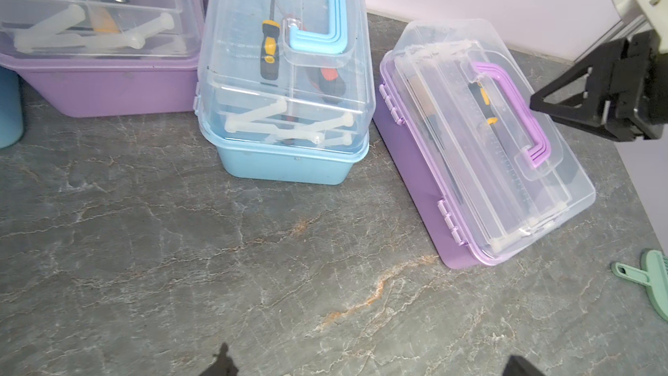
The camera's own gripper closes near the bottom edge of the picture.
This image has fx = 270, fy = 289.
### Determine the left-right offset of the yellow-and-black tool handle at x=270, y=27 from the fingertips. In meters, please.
left 0.081 m

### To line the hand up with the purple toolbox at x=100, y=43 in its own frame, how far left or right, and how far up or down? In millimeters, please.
left 214 mm / up 108 mm

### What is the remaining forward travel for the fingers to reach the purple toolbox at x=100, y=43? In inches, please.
7.8 in

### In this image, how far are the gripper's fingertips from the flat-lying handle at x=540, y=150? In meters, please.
0.357 m

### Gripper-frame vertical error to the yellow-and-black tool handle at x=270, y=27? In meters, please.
up 0.121 m

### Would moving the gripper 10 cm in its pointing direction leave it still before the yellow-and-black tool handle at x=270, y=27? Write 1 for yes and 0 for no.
1

